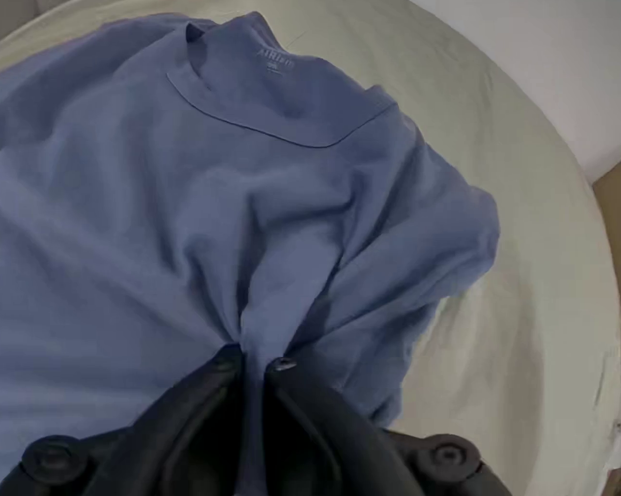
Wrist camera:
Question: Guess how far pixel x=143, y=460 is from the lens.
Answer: 0.040 metres

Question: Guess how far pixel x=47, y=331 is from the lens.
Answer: 0.076 metres

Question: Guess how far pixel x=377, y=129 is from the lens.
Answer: 0.152 metres

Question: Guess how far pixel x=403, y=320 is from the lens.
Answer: 0.137 metres

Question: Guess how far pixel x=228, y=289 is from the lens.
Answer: 0.108 metres

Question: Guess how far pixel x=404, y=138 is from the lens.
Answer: 0.154 metres

